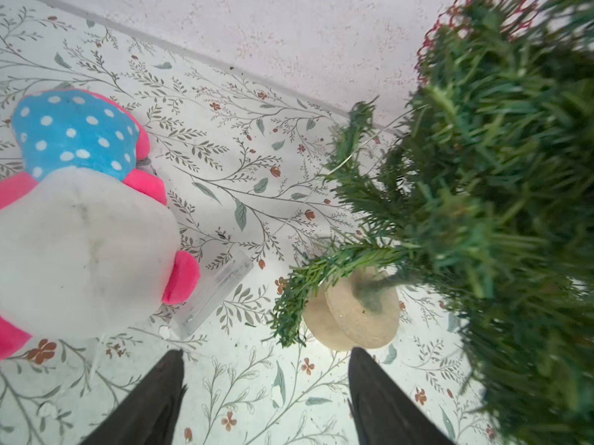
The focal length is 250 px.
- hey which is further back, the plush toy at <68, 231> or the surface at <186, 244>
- the surface at <186, 244>
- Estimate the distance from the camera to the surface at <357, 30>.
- around 16.3 inches
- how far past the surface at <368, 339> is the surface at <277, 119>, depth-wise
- around 5.9 inches
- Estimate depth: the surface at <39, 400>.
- around 6.1 inches
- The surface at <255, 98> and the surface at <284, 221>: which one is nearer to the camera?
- the surface at <284, 221>
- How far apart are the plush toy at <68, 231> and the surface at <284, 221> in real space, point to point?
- around 8.2 inches
